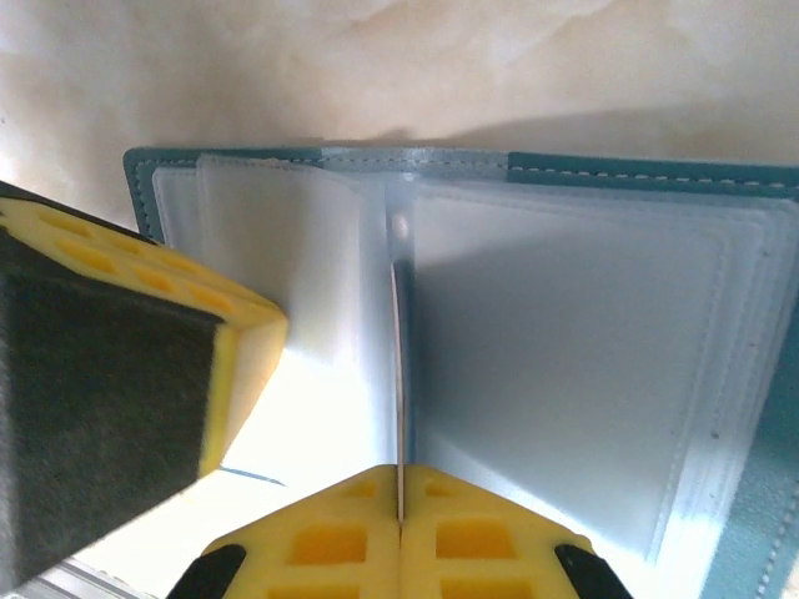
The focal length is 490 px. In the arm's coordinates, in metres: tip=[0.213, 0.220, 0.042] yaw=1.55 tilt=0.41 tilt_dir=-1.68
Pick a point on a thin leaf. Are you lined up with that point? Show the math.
Thin leaf: pixel (398, 374)
Spot straight below the gripper: (454, 399)
Offset right in the image: about -0.013 m
Offset up in the image: about 0.007 m
Image right, in the arm's axes = (cos(yaw), sin(yaw)) = (cos(1.55), sin(1.55)) = (0.021, 1.000)
Image up, in the arm's axes = (-sin(yaw), cos(yaw)) = (-1.000, 0.021)
Move = offset right * image right + offset up * image up = -0.013 * (0.021, 1.000) + 0.007 * (-1.000, 0.021) = (-0.007, -0.013) m
New position = tip + move = (0.213, 0.220) + (-0.007, -0.013) = (0.206, 0.207) m
Length of the move = sqrt((-0.007)^2 + (-0.013)^2) = 0.015 m
Lined up (within 0.02 m)? 0.015 < 0.02, so yes
